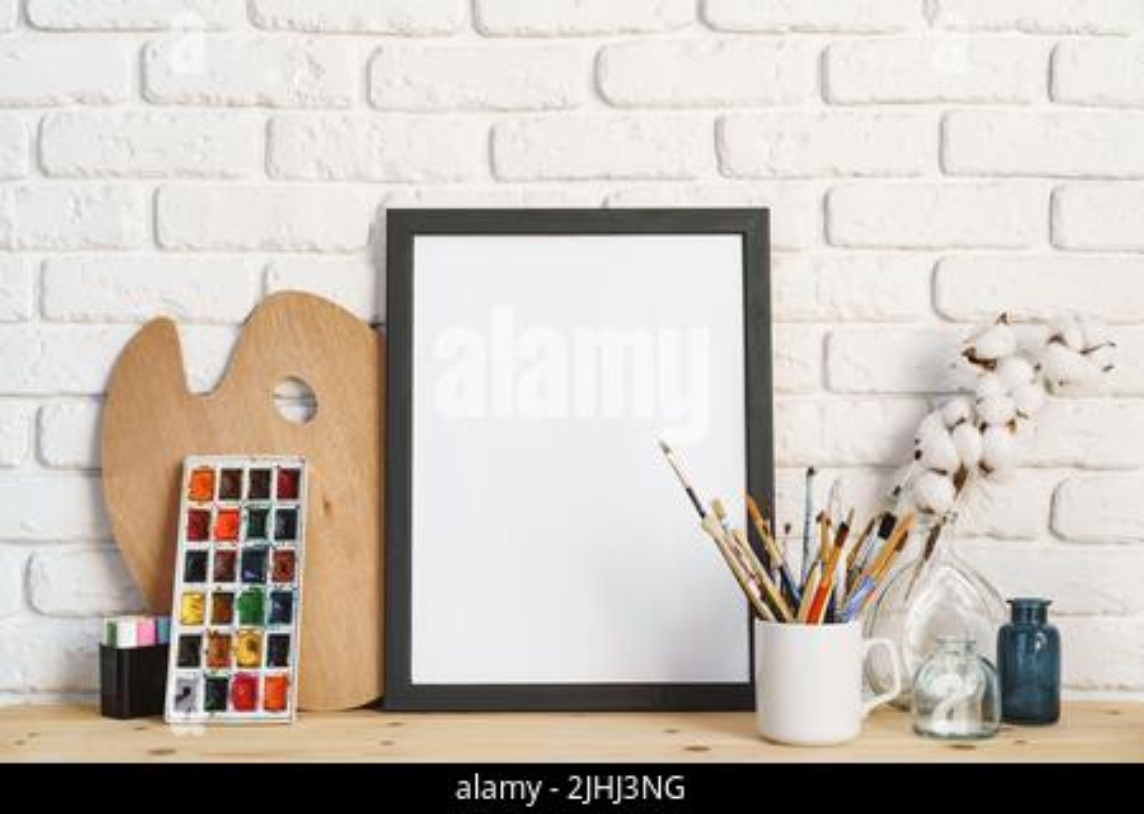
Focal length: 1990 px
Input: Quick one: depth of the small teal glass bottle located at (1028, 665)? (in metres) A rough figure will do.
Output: Close to 1.55 metres.
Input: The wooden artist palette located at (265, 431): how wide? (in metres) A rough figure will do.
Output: My estimate is 0.24 metres.
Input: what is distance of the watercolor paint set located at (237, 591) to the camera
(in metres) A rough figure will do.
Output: Roughly 1.57 metres from the viewpoint.
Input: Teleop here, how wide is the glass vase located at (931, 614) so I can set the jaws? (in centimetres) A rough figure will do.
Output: Around 12 centimetres across.
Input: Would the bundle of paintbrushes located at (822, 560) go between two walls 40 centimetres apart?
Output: Yes
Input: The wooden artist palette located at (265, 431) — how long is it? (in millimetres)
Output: Looks like 352 millimetres.
